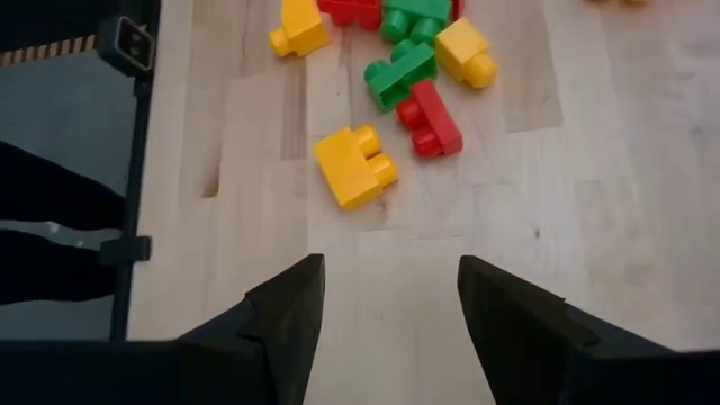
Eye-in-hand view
- What is the distance between the camera and the spot at [294, 36], in inches?
- 13.9 inches
- I'm trying to tell which is farther from the camera, the spot at [357, 188] or the spot at [497, 318].
- the spot at [357, 188]
- I'd like the distance from the camera to the spot at [529, 339]. In inches, please.
- 2.8 inches
- farther from camera: the spot at [488, 322] than the spot at [331, 137]?
- no
